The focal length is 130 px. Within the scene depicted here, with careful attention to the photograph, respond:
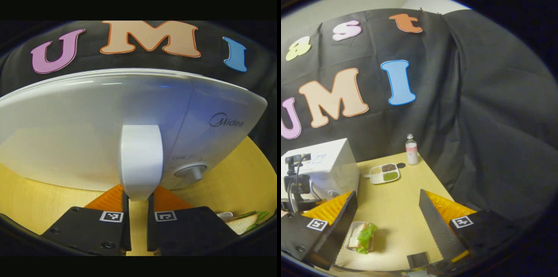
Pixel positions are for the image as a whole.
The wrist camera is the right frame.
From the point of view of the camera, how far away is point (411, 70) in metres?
0.613

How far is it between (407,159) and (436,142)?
266 mm

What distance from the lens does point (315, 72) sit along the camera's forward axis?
40.2cm

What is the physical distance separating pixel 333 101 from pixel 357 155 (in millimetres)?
406

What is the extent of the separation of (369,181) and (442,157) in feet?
2.001

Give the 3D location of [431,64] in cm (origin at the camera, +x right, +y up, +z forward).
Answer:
(10.9, 50.6, 63.3)

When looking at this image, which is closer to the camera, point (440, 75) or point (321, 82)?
point (321, 82)

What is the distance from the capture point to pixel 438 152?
3.106 ft

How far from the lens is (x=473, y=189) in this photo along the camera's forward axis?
36.56 inches

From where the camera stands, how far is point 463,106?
0.791 metres

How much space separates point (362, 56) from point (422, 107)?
485mm

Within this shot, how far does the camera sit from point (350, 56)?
0.446 m

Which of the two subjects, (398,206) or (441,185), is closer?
(398,206)

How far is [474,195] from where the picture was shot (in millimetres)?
924

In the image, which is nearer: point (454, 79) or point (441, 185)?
point (441, 185)

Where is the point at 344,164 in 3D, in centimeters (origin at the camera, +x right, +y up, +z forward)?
(-29.4, -11.9, 42.2)

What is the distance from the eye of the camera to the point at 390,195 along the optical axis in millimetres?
476
